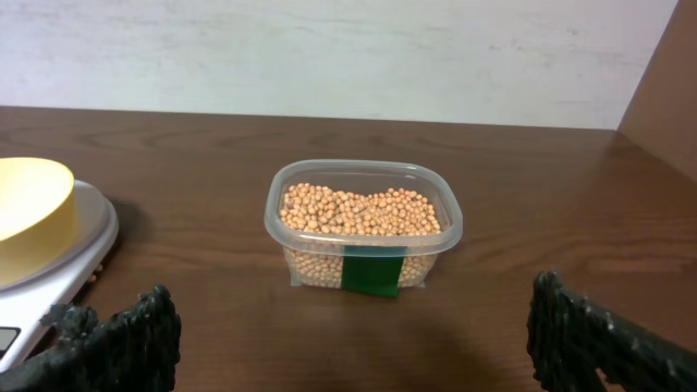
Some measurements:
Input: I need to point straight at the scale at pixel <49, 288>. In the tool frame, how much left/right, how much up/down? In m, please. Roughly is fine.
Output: left 0.22 and down 0.10
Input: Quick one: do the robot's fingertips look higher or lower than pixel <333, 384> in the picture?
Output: higher
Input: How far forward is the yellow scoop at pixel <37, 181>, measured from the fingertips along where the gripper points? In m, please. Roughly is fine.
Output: 0.19
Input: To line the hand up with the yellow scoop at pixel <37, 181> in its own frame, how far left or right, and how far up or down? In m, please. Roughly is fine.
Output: left 0.25 and down 0.04
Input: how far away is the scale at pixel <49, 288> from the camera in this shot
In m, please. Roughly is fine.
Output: 0.26
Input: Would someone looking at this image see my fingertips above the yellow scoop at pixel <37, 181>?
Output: no
